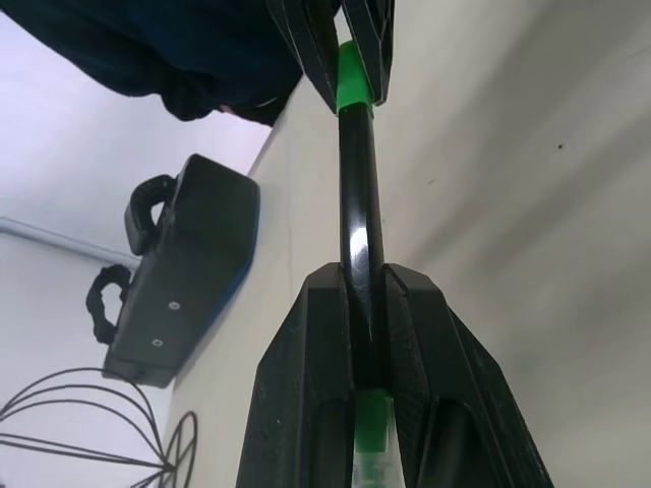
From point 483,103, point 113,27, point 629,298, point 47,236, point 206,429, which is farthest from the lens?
point 47,236

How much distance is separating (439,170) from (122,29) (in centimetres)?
55.3

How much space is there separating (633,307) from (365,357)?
93mm

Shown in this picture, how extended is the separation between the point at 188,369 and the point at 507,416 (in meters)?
0.61

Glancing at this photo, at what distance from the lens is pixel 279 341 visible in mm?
71

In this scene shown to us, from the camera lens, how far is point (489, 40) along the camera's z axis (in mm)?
227

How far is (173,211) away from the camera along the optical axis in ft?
1.52

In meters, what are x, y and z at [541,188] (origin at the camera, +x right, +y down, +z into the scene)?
(0.087, -0.024, 0.163)

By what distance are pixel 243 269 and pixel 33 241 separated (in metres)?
0.74

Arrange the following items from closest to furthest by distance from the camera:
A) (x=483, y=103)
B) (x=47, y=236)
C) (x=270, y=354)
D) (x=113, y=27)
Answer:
(x=270, y=354)
(x=483, y=103)
(x=113, y=27)
(x=47, y=236)

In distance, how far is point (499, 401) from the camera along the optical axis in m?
0.06

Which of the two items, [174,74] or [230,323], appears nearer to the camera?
[230,323]

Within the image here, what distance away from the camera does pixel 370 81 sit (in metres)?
0.12

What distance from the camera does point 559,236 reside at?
14.9 cm

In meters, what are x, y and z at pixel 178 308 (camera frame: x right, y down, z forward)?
(-0.195, 0.081, 0.524)

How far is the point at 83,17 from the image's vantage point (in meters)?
0.55

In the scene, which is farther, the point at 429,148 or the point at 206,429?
the point at 206,429

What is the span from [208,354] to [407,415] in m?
0.51

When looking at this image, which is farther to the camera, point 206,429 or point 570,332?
point 206,429

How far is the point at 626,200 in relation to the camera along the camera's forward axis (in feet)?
0.43

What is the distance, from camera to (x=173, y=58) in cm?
59.7

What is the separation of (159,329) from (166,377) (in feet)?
0.42

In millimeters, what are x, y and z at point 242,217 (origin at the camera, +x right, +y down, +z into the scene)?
(-111, -39, 526)
